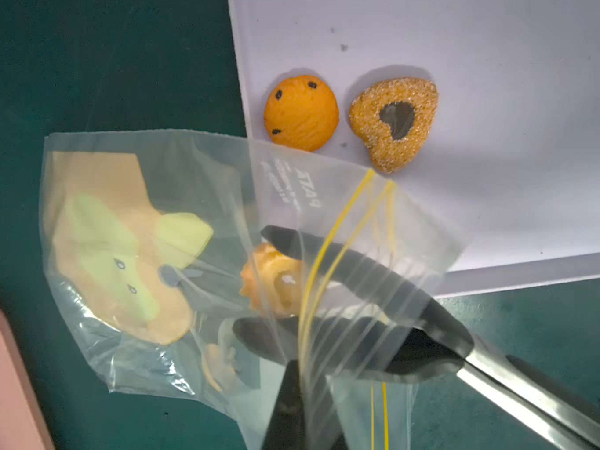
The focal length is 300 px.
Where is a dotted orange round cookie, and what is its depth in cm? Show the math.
Location: (300, 111)
Endpoints: (266, 103), (338, 120)
Apparent span = √((338 − 266)² + (120 − 103)²) = 74 px
Real span ≈ 4.3 cm
Distance from the camera = focal length × real span ÷ apparent span = 300 × 4.3 ÷ 74 = 17.4 cm
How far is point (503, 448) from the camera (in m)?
0.256
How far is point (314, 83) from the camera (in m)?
0.166
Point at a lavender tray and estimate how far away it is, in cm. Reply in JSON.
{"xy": [524, 96], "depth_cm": 18.0}
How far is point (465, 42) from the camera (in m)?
0.171
